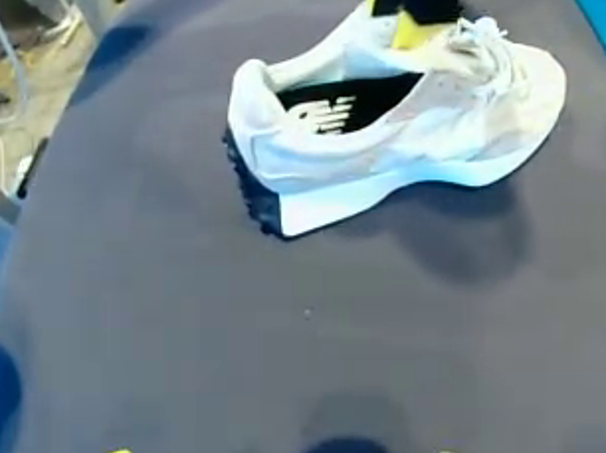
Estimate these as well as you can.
Depth reading at point column 581, row 378? In centimeters, please. -> 23.3 centimetres, roughly.
Depth reading at point column 286, row 260? In centimeters, please. -> 30.3 centimetres, roughly.
Depth reading at point column 412, row 153? In centimeters, please. -> 26.1 centimetres, roughly.
